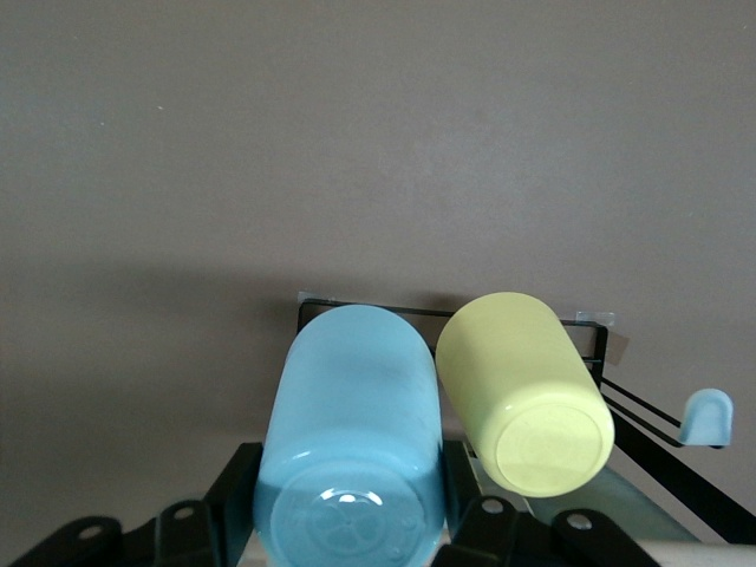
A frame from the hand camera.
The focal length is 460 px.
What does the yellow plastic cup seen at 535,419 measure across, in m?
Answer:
approx. 0.062 m
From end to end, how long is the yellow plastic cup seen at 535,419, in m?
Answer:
approx. 0.105 m
